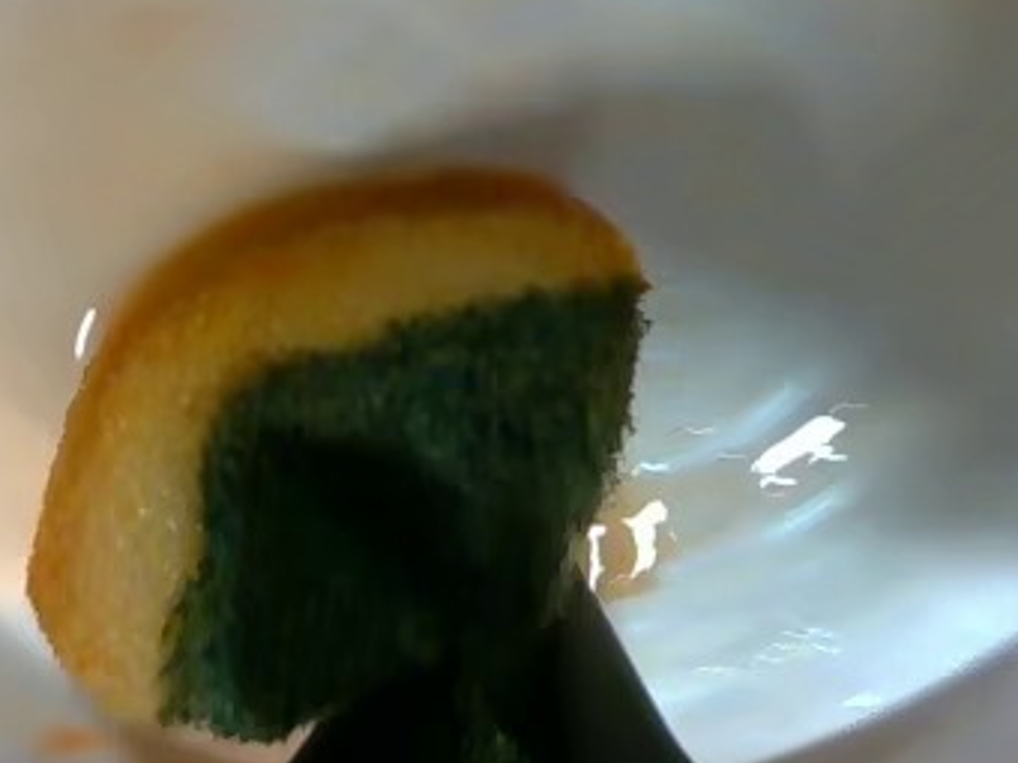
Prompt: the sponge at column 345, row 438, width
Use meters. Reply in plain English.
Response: Roughly 0.046 m.

